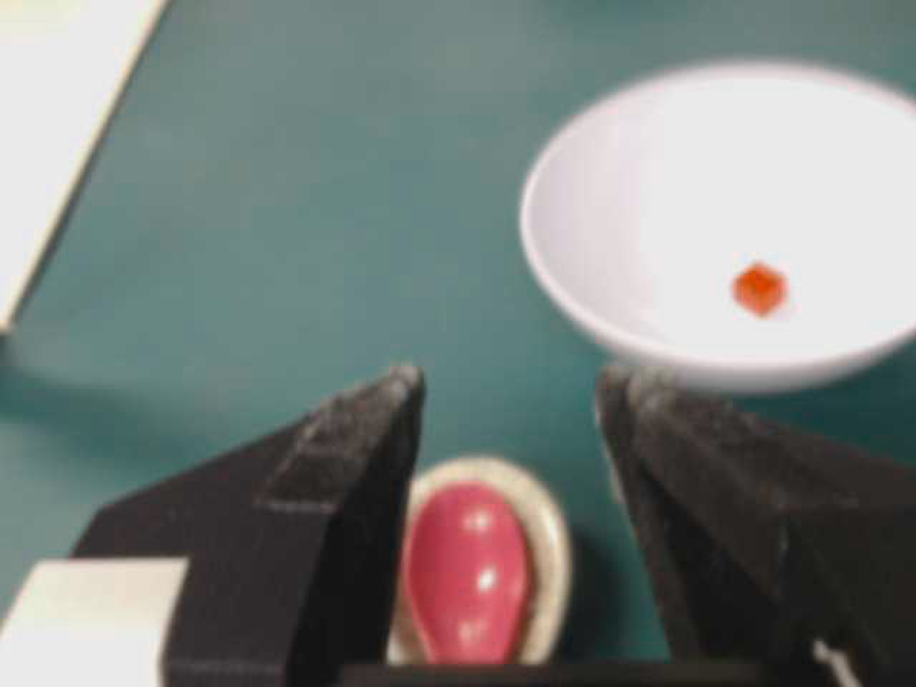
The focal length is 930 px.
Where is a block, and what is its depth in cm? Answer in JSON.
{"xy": [760, 288], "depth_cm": 36.2}
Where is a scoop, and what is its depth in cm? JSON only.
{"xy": [467, 573], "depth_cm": 29.4}
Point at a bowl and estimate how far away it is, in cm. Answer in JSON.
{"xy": [630, 215], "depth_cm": 39.5}
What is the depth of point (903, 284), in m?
0.331
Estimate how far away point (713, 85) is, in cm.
38.2
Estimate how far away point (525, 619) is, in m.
0.291
